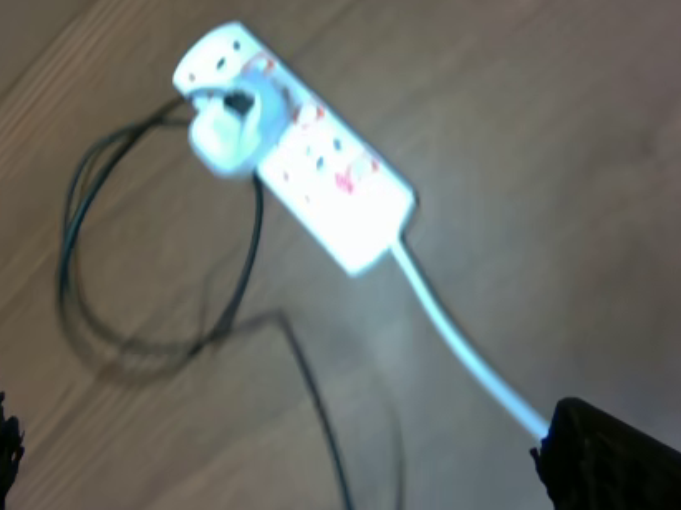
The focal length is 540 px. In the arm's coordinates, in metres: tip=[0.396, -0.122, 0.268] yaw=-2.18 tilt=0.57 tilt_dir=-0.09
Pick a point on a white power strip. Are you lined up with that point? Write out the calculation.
White power strip: pixel (328, 176)
Where the gripper would land: (416, 303)
Offset right in the image ≈ -0.055 m
Offset up in the image ≈ 0.085 m
Image right, in the arm's axes = (cos(yaw), sin(yaw)) = (cos(-2.18), sin(-2.18)) = (-0.572, -0.820)
Image up, in the arm's axes = (-sin(yaw), cos(yaw)) = (0.820, -0.572)
Move = offset right × image right + offset up × image up = -0.055 × (-0.572, -0.820) + 0.085 × (0.820, -0.572) = (0.101, -0.004) m
New position = tip + move = (0.396, -0.122) + (0.101, -0.004) = (0.497, -0.126) m
Distance to move = √(0.101² + (-0.004)²) = 0.101 m
Lined up (within 0.02 m)? 0.101 ≥ 0.02, so no
